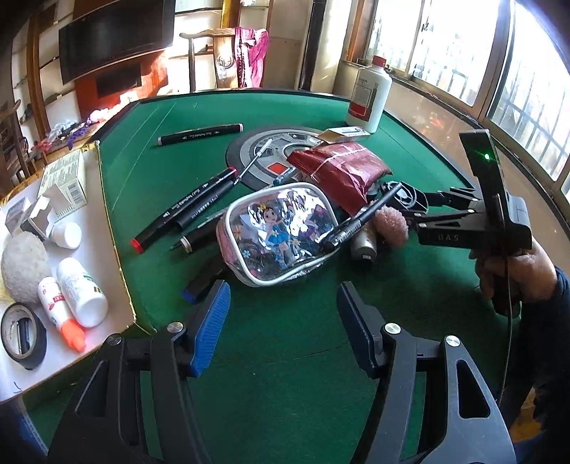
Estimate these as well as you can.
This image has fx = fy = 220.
What's the z-distance of the point at (317, 392) from the camera? Answer in centimeters. Digits only.
12
Check whether the distance from the camera to the point at (105, 274) is below 35 centimeters. True or false?
True
Estimate depth: the point at (313, 89). Answer in centimeters. Digits only.
164
the depth at the point at (343, 392)? Answer in centimeters. Digits only.
12
